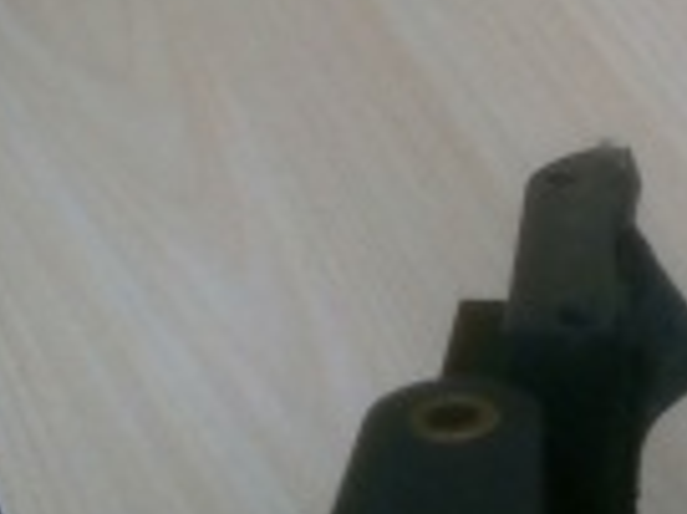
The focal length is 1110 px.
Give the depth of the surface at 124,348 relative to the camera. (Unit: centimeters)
roughly 21.0 centimeters
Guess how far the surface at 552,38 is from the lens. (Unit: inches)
roughly 7.0 inches
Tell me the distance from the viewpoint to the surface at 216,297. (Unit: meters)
roughly 0.202 meters
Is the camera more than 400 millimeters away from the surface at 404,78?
no
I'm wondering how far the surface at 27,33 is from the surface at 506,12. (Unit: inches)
roughly 3.8 inches
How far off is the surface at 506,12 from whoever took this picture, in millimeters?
roughly 182 millimeters
